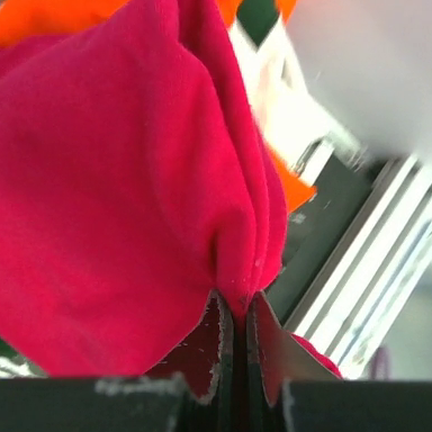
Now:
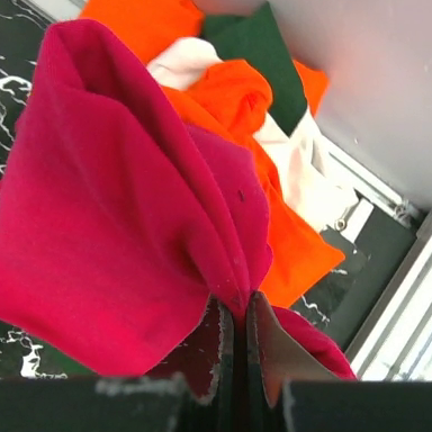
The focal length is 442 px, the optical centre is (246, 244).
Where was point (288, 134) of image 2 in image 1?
[257, 43]
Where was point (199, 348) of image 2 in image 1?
on the gripper
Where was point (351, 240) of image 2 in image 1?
[310, 183]
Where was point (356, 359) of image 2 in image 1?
[307, 315]
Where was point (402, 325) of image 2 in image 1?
[356, 278]
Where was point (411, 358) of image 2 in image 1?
[364, 311]
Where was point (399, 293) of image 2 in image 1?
[356, 243]
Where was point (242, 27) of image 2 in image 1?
out of view
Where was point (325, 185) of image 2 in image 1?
[296, 108]
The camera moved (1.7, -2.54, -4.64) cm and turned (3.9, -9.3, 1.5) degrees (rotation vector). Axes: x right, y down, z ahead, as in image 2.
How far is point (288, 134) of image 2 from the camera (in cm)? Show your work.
In image 1: (257, 43)
Lens distortion: small
With the camera's turn undone = (257, 43) rotated by (-3.9, 9.3, -1.5) degrees = (324, 74)
Disparity in y = 74 - 134 = -60 px
Pixels from centre = 74 - 244 = -170 px
Depth = (focal length * move down - pixels from centre * move ahead) / disparity = (442 * (-2.54) - (-170) * (-4.64)) / (-60) = (-1122.68 - 788.8) / (-60) = -1911.48 / (-60) = 31.9 cm
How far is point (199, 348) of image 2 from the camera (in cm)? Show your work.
In image 1: it moves with the camera, so can't triangulate
Depth by eye ≈ 9.5 cm
